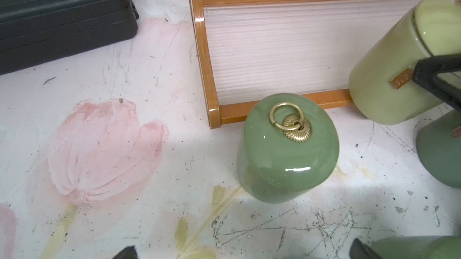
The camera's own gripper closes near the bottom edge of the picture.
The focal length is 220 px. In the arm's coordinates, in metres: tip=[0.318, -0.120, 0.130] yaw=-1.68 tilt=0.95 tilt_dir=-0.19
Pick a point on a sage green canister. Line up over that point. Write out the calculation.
Sage green canister: pixel (286, 158)
Spot straight below the gripper: (230, 257)
Offset right in the image ≈ 0.031 m
Offset up in the image ≈ 0.057 m
Image right, in the arm's axes = (cos(yaw), sin(yaw)) = (cos(-1.68), sin(-1.68)) = (-0.109, -0.994)
Image up, in the arm's axes = (-sin(yaw), cos(yaw)) = (0.994, -0.109)
Move = offset right × image right + offset up × image up = 0.031 × (-0.109, -0.994) + 0.057 × (0.994, -0.109) = (0.053, -0.037) m
New position = tip + move = (0.318, -0.120) + (0.053, -0.037) = (0.371, -0.157) m
Length of the move = √(0.053² + (-0.037)²) = 0.065 m
Already lined up (within 0.02 m)? 0.065 ≥ 0.02, so no
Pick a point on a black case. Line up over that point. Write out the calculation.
Black case: pixel (33, 4)
Spot straight below the gripper: (230, 257)
Offset right in the image ≈ -0.196 m
Offset up in the image ≈ 0.199 m
Image right, in the arm's axes = (cos(yaw), sin(yaw)) = (cos(-1.68), sin(-1.68)) = (-0.109, -0.994)
Image up, in the arm's axes = (-sin(yaw), cos(yaw)) = (0.994, -0.109)
Move = offset right × image right + offset up × image up = -0.196 × (-0.109, -0.994) + 0.199 × (0.994, -0.109) = (0.219, 0.173) m
New position = tip + move = (0.318, -0.120) + (0.219, 0.173) = (0.537, 0.053) m
Length of the move = √(0.219² + 0.173²) = 0.279 m
Already lined up (within 0.02 m)? 0.279 ≥ 0.02, so no
